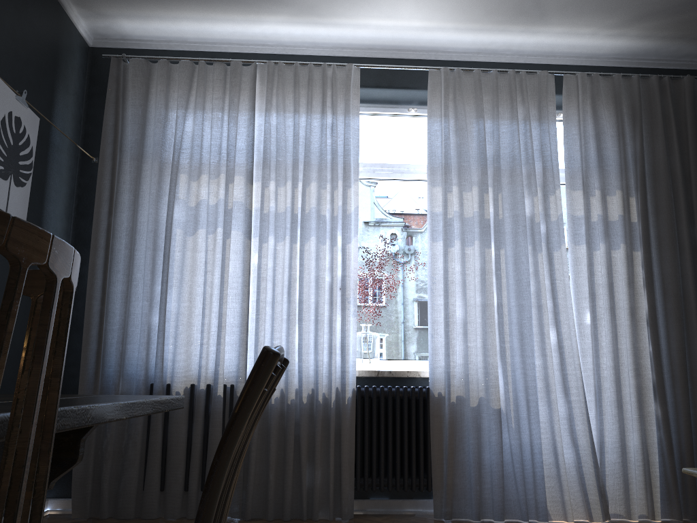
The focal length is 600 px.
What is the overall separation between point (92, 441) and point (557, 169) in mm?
3246

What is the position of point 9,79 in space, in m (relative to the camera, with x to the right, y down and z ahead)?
(-1.69, -0.96, 3.02)

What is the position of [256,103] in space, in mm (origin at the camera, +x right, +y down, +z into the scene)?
(-588, -1070, 3846)

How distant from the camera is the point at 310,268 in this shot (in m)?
3.65

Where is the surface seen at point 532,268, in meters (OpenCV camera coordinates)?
(1.13, -0.02, 3.70)

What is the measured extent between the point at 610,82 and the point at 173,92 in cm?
285

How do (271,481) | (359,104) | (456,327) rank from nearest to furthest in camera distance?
(271,481) → (456,327) → (359,104)

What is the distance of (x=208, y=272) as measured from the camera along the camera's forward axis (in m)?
3.62

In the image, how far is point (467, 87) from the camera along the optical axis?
3.93 m

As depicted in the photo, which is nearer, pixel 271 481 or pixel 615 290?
pixel 271 481

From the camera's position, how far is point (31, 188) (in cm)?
327

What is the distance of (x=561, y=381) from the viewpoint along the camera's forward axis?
3.58 metres

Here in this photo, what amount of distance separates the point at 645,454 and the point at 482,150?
2.06m

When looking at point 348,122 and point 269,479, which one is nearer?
point 269,479

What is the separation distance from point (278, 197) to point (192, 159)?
596 millimetres

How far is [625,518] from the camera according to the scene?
3476 millimetres

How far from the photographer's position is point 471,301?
3.63m

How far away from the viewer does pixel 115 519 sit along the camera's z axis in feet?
11.0

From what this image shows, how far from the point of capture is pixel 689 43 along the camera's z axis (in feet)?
13.1

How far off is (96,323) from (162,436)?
76 cm

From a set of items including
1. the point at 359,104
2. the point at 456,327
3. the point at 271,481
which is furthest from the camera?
the point at 359,104

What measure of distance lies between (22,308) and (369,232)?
213 cm
